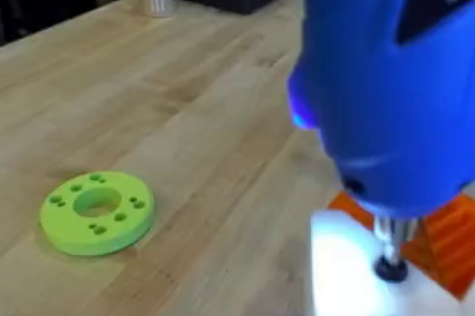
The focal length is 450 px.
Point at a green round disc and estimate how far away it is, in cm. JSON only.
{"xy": [98, 209], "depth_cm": 39.5}
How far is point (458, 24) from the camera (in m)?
0.103
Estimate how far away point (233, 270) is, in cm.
35.9
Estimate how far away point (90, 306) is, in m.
0.323
